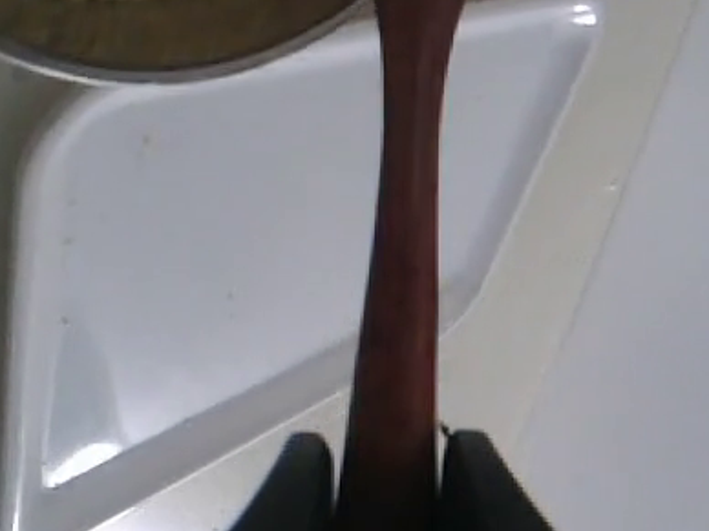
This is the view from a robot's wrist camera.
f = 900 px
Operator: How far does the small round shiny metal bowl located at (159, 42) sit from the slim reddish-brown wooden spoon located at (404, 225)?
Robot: 6.3 centimetres
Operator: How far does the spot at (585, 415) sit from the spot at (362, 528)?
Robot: 63.3 centimetres
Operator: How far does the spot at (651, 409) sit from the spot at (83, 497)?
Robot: 43.7 centimetres
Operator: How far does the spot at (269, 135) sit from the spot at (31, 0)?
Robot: 14.5 centimetres
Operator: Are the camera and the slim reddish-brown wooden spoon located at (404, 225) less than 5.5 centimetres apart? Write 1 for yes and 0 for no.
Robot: 0
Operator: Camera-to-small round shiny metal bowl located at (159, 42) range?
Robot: 14.9 centimetres
